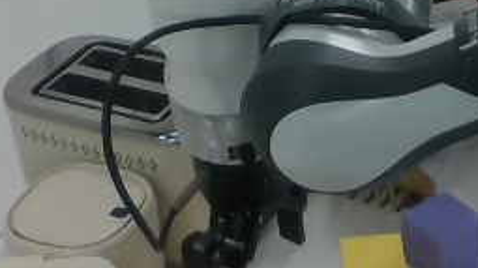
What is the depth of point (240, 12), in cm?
68.6
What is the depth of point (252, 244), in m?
0.844
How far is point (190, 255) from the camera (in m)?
0.817
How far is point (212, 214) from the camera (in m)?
0.826
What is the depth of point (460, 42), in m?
0.589
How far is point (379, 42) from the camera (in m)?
0.626
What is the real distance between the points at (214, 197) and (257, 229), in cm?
4.9
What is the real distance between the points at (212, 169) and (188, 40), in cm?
13.1
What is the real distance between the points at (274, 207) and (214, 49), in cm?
20.7
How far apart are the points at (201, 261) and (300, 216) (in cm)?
12.7
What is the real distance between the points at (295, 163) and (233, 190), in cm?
17.6
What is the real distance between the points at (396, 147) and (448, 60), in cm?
6.0
